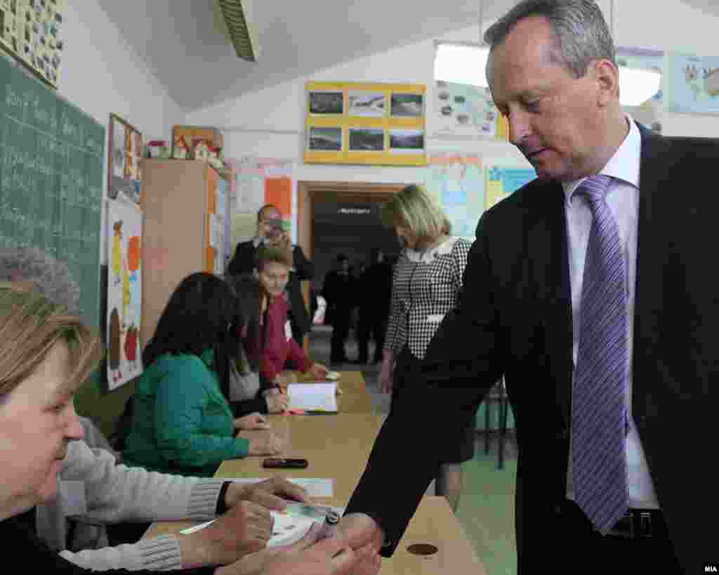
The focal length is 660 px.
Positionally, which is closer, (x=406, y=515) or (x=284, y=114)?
(x=406, y=515)

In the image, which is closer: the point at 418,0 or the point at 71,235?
the point at 71,235

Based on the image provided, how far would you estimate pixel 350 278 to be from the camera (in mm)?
9273

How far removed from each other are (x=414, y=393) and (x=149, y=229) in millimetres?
3350

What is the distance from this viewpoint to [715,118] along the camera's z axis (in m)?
5.72

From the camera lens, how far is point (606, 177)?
3.44ft

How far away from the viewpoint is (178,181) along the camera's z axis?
167 inches

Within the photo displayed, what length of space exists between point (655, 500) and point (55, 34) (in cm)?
276

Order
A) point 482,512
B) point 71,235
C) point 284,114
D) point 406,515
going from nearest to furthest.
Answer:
point 406,515
point 71,235
point 482,512
point 284,114

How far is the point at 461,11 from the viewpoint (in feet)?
17.0

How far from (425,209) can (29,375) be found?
2285mm

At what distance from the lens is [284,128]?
17.9ft

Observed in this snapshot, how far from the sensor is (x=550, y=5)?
1.05m

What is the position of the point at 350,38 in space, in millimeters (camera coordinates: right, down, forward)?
(-67, -1911, 5035)

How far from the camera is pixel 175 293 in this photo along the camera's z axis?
216 cm

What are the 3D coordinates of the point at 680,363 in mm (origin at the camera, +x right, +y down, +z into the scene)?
(456, 108, 934)

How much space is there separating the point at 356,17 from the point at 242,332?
296cm

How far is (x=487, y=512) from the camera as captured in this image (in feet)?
11.4

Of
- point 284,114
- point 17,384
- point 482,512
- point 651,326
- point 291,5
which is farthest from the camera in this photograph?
point 284,114

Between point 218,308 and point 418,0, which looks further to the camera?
point 418,0

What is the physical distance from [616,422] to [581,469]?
10 centimetres

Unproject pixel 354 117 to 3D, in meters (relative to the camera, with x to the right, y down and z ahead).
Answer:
(-0.04, -1.42, 5.48)

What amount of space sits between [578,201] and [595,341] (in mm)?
243
